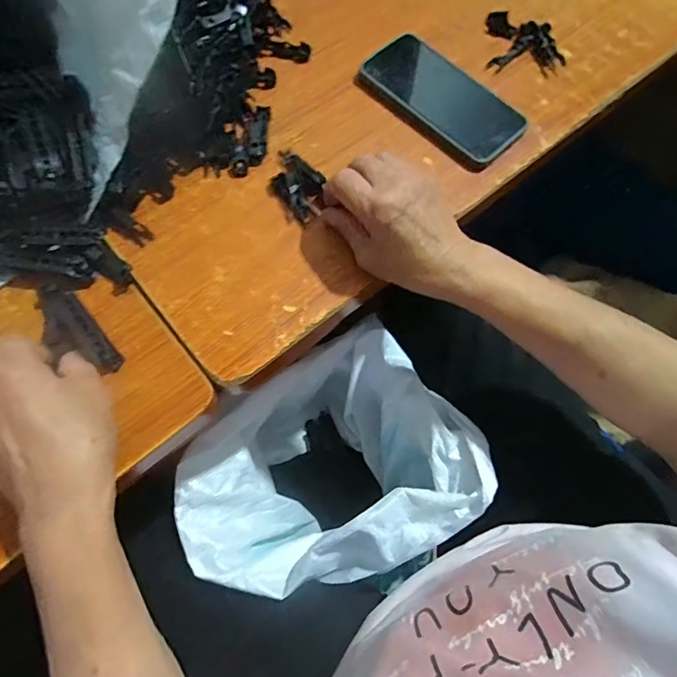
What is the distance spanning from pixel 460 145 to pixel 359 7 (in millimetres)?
226

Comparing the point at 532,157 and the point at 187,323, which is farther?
the point at 532,157

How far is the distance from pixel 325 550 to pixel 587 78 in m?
0.55

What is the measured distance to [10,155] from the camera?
14.78 inches

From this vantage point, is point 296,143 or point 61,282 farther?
point 296,143

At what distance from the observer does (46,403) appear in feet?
0.88

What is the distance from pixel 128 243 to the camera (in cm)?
38.9

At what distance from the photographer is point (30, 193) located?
1.218 ft

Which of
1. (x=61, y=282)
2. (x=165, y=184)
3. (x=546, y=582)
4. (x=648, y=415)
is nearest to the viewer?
(x=546, y=582)

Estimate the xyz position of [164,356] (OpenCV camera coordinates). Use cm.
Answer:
(-13.7, 1.4, 36.0)

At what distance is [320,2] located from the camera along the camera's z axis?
1.664 ft

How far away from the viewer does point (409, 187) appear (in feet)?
1.11

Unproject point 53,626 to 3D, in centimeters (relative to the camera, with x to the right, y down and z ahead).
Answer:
(-15.7, 15.8, 25.2)

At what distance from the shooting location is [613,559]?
0.25 meters

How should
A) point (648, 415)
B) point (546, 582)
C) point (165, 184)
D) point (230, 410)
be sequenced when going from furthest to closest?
point (230, 410), point (165, 184), point (648, 415), point (546, 582)

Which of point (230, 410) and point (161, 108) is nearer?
point (161, 108)

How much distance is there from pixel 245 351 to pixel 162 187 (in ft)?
0.57

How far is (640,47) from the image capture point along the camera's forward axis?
49.4cm

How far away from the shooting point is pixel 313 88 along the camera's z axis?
46.1cm

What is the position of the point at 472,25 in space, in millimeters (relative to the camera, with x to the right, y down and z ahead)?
(145, -339, 497)

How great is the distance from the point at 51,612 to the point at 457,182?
1.427 ft

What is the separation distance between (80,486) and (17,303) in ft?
0.65

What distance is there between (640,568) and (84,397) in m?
0.33
